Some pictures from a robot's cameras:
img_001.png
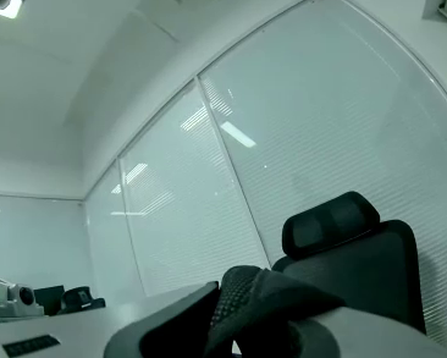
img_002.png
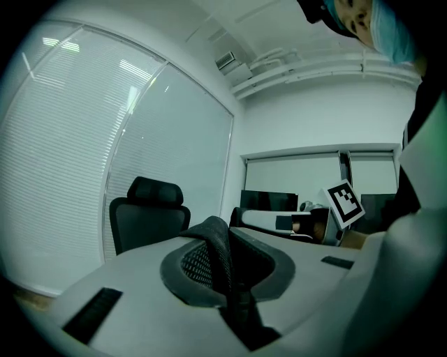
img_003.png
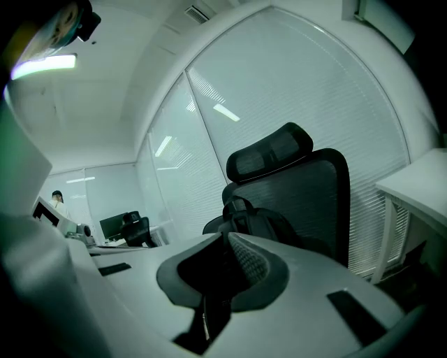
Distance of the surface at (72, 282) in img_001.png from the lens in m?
1.73
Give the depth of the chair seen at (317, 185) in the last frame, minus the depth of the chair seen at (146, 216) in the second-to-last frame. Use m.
-0.26
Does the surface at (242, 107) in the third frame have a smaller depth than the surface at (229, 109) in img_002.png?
yes
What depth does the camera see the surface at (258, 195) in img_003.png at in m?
0.45
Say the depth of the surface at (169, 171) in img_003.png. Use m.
1.20
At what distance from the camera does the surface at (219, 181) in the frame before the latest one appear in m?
1.34
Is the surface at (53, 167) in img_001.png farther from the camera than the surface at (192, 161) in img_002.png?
yes
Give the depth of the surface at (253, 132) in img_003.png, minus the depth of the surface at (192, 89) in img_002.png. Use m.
-0.41
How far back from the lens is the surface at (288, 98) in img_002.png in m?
1.36
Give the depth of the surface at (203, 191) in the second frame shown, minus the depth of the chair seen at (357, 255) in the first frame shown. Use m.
0.62
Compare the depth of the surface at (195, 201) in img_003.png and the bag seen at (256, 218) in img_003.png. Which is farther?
surface at (195, 201) in img_003.png
